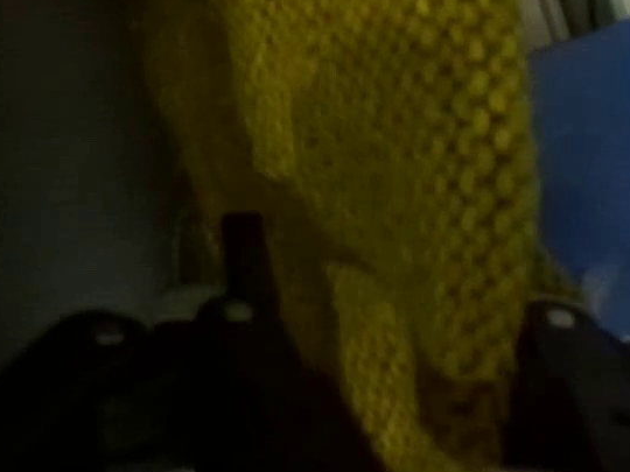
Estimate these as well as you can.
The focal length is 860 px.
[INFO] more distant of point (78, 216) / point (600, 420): point (78, 216)
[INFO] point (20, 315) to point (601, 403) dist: 0.352 metres
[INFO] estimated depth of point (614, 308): 0.186 metres
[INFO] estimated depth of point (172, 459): 0.122 metres
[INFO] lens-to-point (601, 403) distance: 0.106 metres
